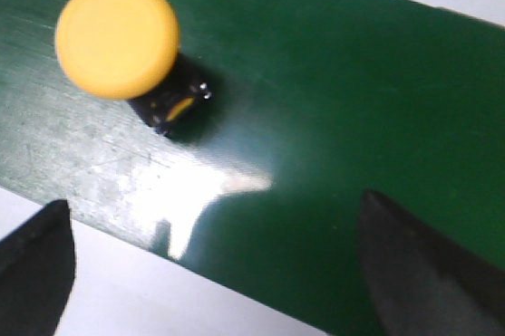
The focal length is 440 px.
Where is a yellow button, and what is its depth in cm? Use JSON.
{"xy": [117, 30], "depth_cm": 12.6}
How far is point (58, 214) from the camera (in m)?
0.10
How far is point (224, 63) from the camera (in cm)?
20.0
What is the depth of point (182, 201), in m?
0.19
